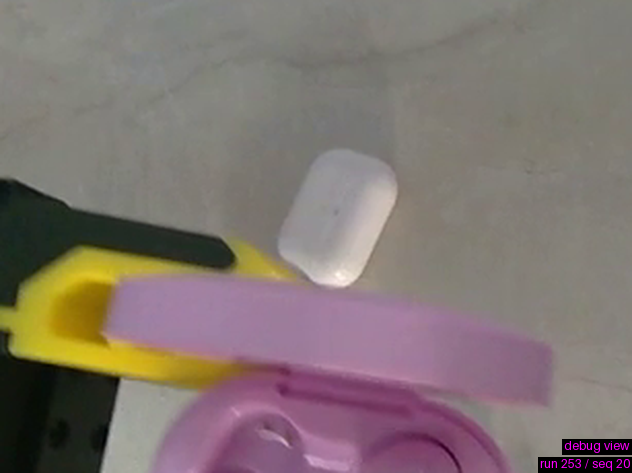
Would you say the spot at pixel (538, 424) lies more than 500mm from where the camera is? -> No
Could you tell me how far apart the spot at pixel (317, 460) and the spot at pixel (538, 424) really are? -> 198mm
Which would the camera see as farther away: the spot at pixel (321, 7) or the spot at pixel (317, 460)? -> The spot at pixel (321, 7)
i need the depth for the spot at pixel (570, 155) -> 323mm
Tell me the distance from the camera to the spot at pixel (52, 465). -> 173mm
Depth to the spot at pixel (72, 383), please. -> 178mm
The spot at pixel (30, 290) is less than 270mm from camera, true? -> Yes
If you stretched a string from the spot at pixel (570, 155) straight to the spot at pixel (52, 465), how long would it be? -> 233mm
